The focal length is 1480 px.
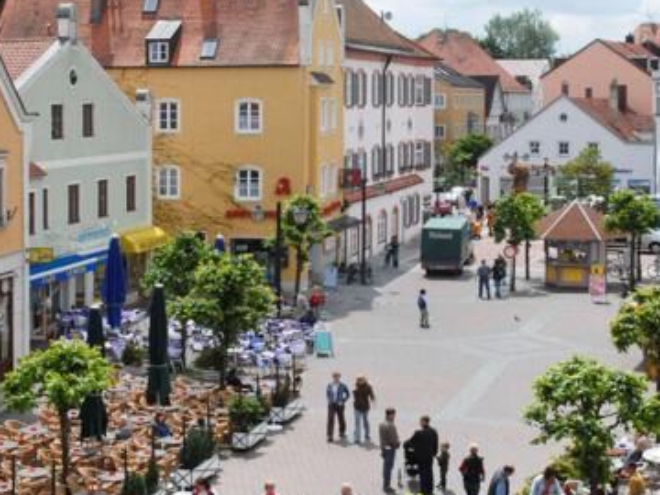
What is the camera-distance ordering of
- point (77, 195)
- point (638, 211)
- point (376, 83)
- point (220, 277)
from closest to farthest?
1. point (220, 277)
2. point (77, 195)
3. point (638, 211)
4. point (376, 83)

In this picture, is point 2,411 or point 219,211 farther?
point 219,211

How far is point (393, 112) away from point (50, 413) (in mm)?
43316

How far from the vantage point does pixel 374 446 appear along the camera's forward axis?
102 feet

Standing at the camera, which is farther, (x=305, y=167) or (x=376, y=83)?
(x=376, y=83)

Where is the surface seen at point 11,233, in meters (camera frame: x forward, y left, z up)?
(35.88, 7.75, 0.34)

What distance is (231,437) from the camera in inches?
1199

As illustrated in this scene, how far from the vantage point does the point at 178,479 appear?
89.1 ft

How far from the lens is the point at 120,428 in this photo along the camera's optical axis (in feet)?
99.6

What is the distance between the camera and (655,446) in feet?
86.3

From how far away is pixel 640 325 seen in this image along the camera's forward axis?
106ft

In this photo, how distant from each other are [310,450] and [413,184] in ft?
152

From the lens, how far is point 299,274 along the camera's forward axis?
165 feet

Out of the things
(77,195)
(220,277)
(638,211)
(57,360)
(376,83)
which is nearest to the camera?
(57,360)

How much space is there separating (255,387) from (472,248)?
35.0 m

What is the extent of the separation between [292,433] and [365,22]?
4099cm

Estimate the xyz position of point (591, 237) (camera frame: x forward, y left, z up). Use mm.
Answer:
(56571, -9985, 385)

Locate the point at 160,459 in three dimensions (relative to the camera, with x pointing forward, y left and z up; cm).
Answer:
(2767, 319, -398)

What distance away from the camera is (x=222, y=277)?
33936 millimetres

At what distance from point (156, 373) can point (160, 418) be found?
92.1 inches

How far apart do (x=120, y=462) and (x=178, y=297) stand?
12.3 m

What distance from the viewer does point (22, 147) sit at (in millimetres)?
36303

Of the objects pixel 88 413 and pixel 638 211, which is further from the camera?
pixel 638 211
